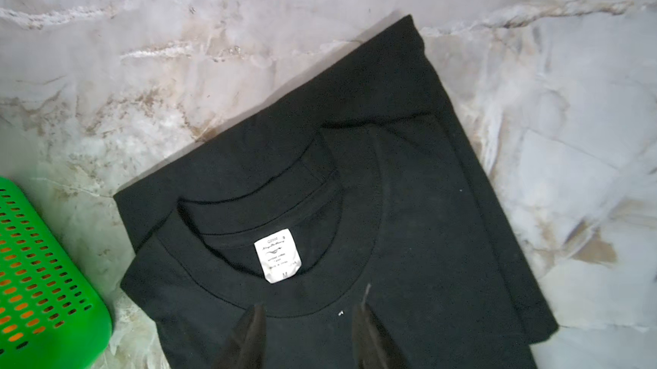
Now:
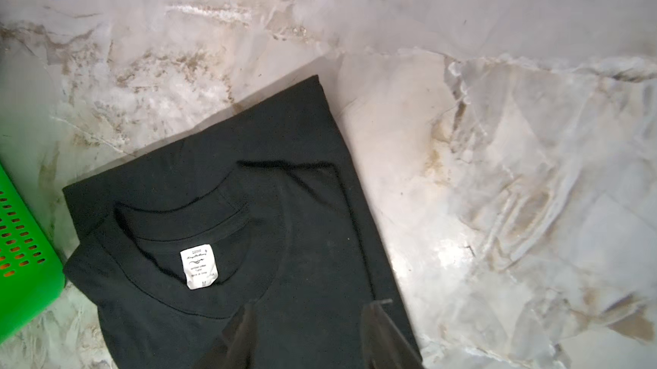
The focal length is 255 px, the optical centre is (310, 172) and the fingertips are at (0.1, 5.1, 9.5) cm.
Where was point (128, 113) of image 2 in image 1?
[100, 157]
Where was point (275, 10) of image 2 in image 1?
[211, 38]
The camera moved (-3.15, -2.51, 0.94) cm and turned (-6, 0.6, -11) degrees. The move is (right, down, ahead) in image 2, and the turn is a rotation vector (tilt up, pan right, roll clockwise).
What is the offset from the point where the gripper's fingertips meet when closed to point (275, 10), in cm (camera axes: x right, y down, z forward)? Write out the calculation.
Match in image 1: (211, 38)
Lens distortion: small
Corrected for the turn = (211, 38) rotated by (6, -0.6, 11) degrees = (233, -17)
Disparity in x = 233 − 275 = -42 px
Pixels from centre = 233 − 310 = -77 px
Depth = (focal length × move right − pixels from centre × move ahead) ÷ disparity = (255 × (-3.15) − (-77) × 0.94) ÷ (-42) = (-803.25 − (-72.38)) ÷ (-42) = -730.87 ÷ (-42) = 17.4 cm
Right of the camera ≈ -2.4 cm
Down from the camera ≈ -10.3 cm
From the fingertips = (right, down, depth) − fingertips = (-2.4, -10.3, 17.4) − (0.1, 5.1, 9.5) = (-2.5, -15.4, 7.9) cm
Between the fingers? no
